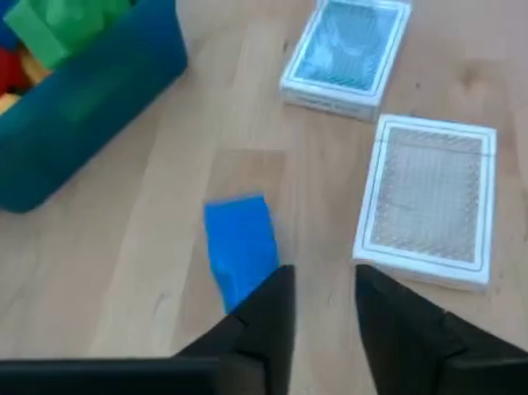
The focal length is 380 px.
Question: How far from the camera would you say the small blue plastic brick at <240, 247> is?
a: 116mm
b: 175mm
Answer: b: 175mm

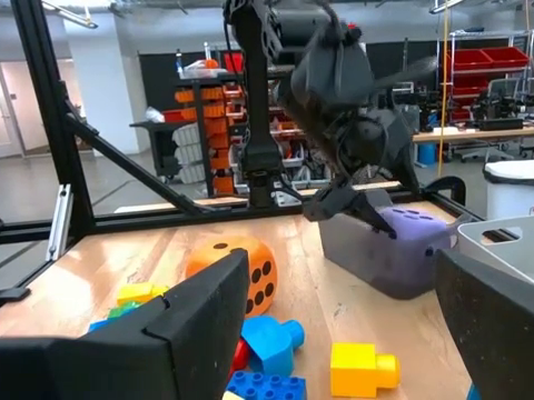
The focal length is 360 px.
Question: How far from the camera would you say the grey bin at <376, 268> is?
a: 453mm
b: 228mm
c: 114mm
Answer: a: 453mm

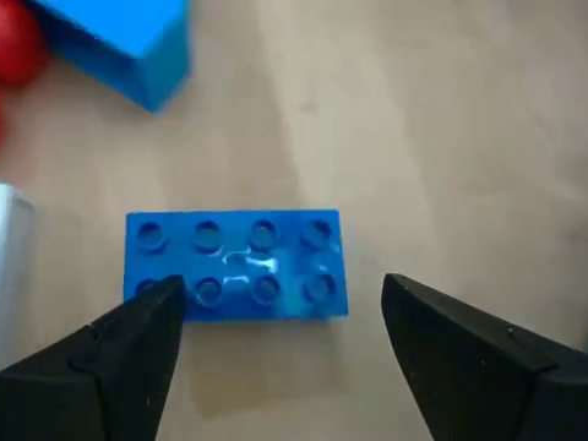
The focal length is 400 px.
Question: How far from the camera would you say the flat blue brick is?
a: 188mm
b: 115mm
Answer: b: 115mm

